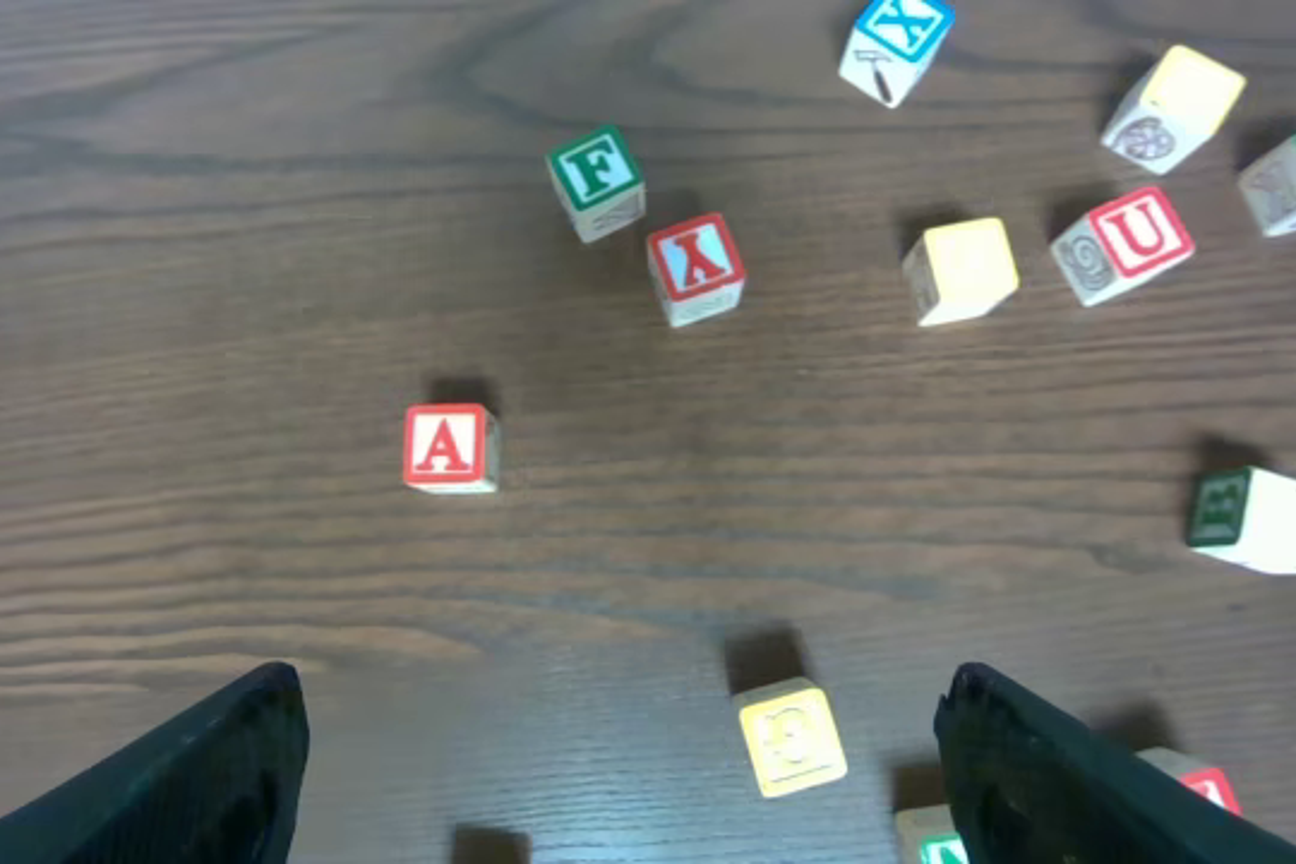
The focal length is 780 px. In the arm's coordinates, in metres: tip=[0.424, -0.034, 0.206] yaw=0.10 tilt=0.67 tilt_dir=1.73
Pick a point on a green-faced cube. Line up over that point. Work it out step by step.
Green-faced cube: pixel (596, 176)
Spot straight below the gripper: (633, 637)
Offset right in the image ≈ -0.014 m
Offset up in the image ≈ 0.176 m
Image right, in the arm's axes = (cos(yaw), sin(yaw)) = (cos(0.10), sin(0.10)) = (0.995, 0.100)
Image up, in the arm's axes = (-sin(yaw), cos(yaw)) = (-0.100, 0.995)
Move = offset right * image right + offset up * image up = -0.014 * (0.995, 0.100) + 0.176 * (-0.100, 0.995) = (-0.032, 0.174) m
Goal = tip + move = (0.424, -0.034) + (-0.032, 0.174) = (0.392, 0.140) m
Distance to move = sqrt((-0.032)^2 + 0.174^2) = 0.177 m
Lined up before the move (within 0.02 m)? 0.177 >= 0.02, so no
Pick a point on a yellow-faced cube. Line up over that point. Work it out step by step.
Yellow-faced cube: pixel (783, 709)
Spot straight below the gripper: (633, 637)
Offset right in the image ≈ 0.052 m
Offset up in the image ≈ -0.022 m
Image right, in the arm's axes = (cos(yaw), sin(yaw)) = (cos(0.10), sin(0.10)) = (0.995, 0.100)
Image up, in the arm's axes = (-sin(yaw), cos(yaw)) = (-0.100, 0.995)
Move = offset right * image right + offset up * image up = 0.052 * (0.995, 0.100) + (-0.022) * (-0.100, 0.995) = (0.054, -0.017) m
Goal = tip + move = (0.424, -0.034) + (0.054, -0.017) = (0.478, -0.051) m
Distance to move = sqrt(0.054^2 + (-0.017)^2) = 0.057 m
Lined up before the move (within 0.02 m)? 0.057 >= 0.02, so no
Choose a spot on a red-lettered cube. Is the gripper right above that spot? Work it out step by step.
Red-lettered cube: pixel (452, 457)
Spot straight below the gripper: (633, 637)
Offset right in the image ≈ -0.067 m
Offset up in the image ≈ 0.065 m
Image right, in the arm's axes = (cos(yaw), sin(yaw)) = (cos(0.10), sin(0.10)) = (0.995, 0.100)
Image up, in the arm's axes = (-sin(yaw), cos(yaw)) = (-0.100, 0.995)
Move = offset right * image right + offset up * image up = -0.067 * (0.995, 0.100) + 0.065 * (-0.100, 0.995) = (-0.073, 0.058) m
Goal = tip + move = (0.424, -0.034) + (-0.073, 0.058) = (0.351, 0.024) m
Distance to move = sqrt((-0.073)^2 + 0.058^2) = 0.093 m
Lined up (within 0.02 m)? 0.093 >= 0.02, so no
